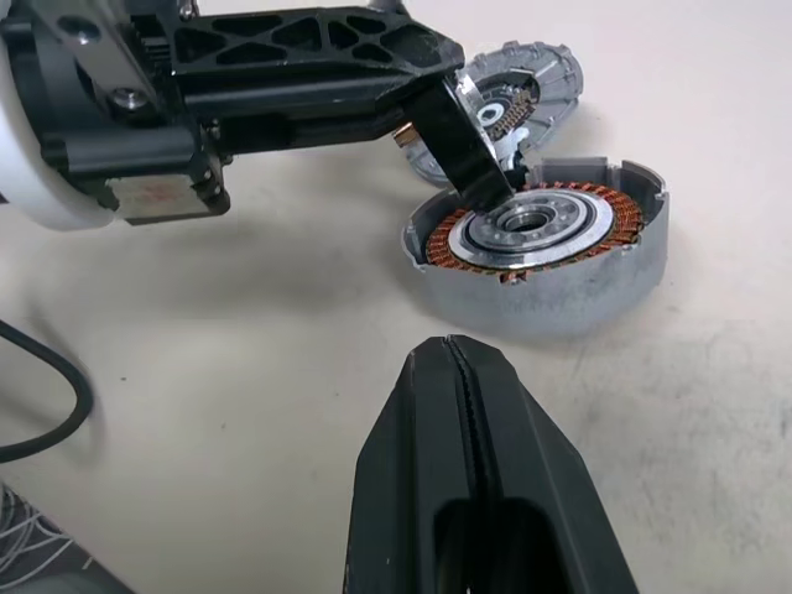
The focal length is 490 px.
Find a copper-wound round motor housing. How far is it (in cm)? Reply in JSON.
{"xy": [548, 265], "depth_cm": 16.6}
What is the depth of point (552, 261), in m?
0.165
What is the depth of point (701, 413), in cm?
15.7
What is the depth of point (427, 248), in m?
0.192
